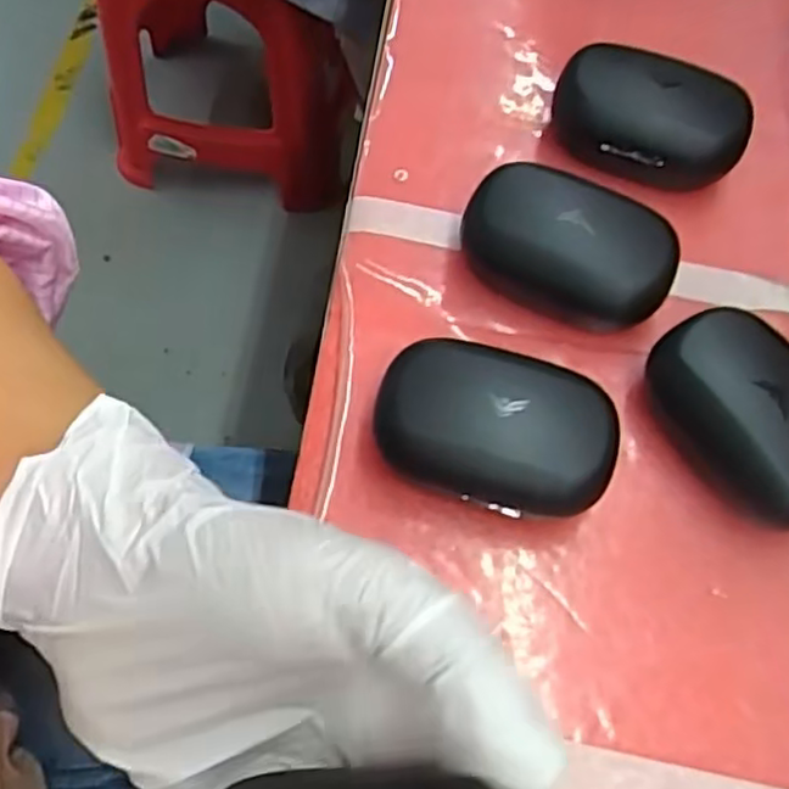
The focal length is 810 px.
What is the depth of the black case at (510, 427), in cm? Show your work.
Edge pixels: (377, 392), (615, 467)
Actual size ~ 9.1 cm
Size in pixels = sqrt((615 - 377)**2 + (467 - 392)**2) = 250 px
Depth = focal length * actual size / size in pixels = 810 * 9.1 / 250 = 29.5 cm
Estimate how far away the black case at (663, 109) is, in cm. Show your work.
Edge pixels: (555, 89), (746, 148)
Actual size ~ 9.0 cm
Size in pixels = sqrt((746 - 555)**2 + (148 - 89)**2) = 200 px
Depth = focal length * actual size / size in pixels = 810 * 9.0 / 200 = 36.5 cm
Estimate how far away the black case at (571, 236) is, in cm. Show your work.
Edge pixels: (466, 207), (670, 289)
Actual size ~ 9.1 cm
Size in pixels = sqrt((670 - 466)**2 + (289 - 207)**2) = 220 px
Depth = focal length * actual size / size in pixels = 810 * 9.1 / 220 = 33.5 cm
